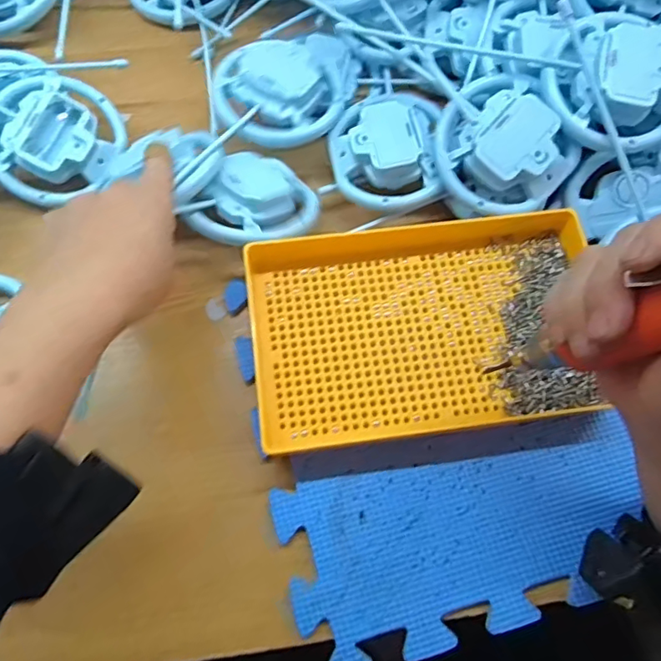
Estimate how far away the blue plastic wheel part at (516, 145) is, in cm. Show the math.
Opposite edges: (434, 151), (581, 151)
Actual span ≈ 10.7 cm
Span in pixels = 581 − 434 = 147 px
Focal length ≈ 530 px
Distance = focal length × actual span / span in pixels = 530 × 10.7 / 147 = 38.6 cm
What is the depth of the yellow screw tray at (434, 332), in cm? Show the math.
Opposite edges: (245, 284), (586, 242)
Actual span ≈ 24.6 cm
Span in pixels = √((586 − 245)² + (284 − 242)²) = 344 px
Distance = focal length × actual span / span in pixels = 530 × 24.6 / 344 = 37.9 cm
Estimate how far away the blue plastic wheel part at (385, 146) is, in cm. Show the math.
Opposite edges: (386, 93), (386, 213)
Actual span ≈ 9.2 cm
Span in pixels = 213 − 93 = 120 px
Distance = focal length × actual span / span in pixels = 530 × 9.2 / 120 = 40.6 cm
